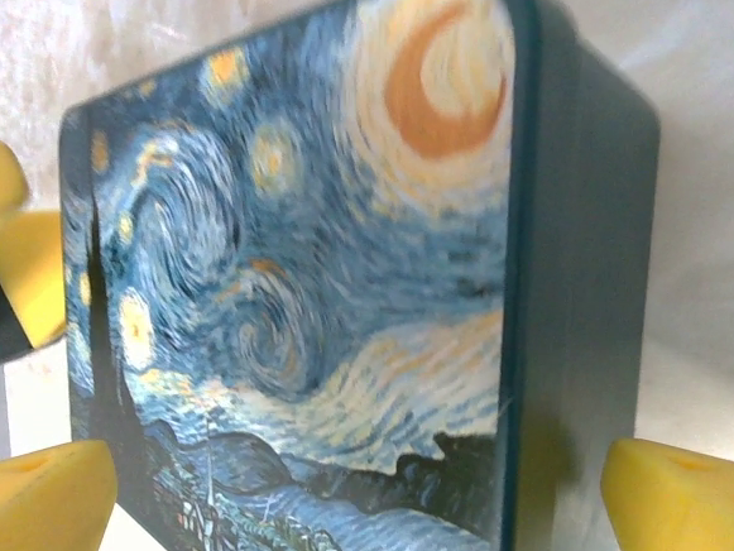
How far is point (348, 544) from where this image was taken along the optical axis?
0.085m

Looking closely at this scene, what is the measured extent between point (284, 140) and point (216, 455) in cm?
7.2

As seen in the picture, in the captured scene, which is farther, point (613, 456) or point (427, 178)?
point (613, 456)

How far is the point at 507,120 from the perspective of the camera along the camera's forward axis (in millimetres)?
61

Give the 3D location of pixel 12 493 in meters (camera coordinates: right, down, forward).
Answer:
(-0.050, 0.031, 0.069)

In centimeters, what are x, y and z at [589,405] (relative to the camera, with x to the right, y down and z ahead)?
(3.9, 2.3, 8.7)

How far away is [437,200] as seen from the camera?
68 millimetres

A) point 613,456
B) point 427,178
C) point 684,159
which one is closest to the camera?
point 427,178

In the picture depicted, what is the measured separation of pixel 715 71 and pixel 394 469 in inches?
4.27

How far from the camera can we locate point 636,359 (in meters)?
0.114

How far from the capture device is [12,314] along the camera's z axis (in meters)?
0.189

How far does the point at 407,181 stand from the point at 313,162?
0.066ft

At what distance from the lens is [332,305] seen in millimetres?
83

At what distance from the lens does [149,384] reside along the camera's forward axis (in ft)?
0.441

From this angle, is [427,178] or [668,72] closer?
[427,178]

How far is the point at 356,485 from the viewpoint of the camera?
82mm

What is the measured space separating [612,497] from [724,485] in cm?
2.4

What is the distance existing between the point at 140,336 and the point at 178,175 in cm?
4.9

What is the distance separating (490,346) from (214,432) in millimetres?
75

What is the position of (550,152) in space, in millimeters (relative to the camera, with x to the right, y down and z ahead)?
(23, -16, 63)

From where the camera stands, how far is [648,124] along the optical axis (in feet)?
0.356

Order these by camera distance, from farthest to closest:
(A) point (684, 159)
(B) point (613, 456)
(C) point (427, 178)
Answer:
1. (A) point (684, 159)
2. (B) point (613, 456)
3. (C) point (427, 178)

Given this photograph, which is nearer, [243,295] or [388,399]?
[388,399]
